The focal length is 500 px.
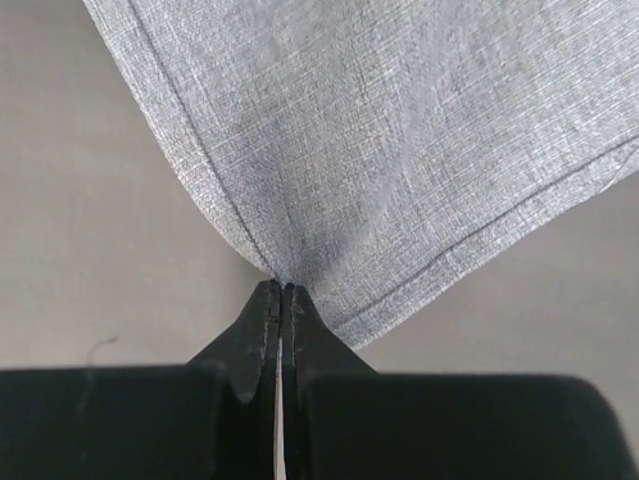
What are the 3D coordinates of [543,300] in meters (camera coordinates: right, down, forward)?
(0.071, 0.019, 0.164)

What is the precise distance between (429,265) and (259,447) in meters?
0.107

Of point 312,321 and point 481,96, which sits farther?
point 481,96

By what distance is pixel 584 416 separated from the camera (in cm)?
3.4

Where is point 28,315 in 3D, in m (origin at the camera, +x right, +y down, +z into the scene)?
(-0.103, 0.027, 0.171)

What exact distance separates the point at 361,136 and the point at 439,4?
3.9 cm

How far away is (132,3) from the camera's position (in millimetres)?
130

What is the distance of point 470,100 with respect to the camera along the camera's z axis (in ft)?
0.459

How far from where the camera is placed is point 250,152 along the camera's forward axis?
14.5 cm

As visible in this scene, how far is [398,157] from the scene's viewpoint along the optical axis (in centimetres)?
14.4

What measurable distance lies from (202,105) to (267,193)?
0.102 feet

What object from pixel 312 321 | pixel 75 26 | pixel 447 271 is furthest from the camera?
pixel 447 271

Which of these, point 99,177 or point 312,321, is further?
point 99,177

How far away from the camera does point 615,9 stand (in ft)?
0.430

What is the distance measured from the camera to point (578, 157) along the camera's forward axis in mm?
144

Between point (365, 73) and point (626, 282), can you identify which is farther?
point (626, 282)

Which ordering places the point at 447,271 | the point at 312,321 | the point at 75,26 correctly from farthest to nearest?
the point at 447,271 → the point at 75,26 → the point at 312,321

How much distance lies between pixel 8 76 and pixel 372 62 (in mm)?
103

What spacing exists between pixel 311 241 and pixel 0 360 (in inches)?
5.02

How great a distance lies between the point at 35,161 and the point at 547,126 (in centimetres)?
15.0

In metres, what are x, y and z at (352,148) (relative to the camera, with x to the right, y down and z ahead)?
(0.009, -0.026, 0.144)

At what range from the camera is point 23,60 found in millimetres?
136

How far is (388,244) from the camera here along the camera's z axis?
0.152 meters
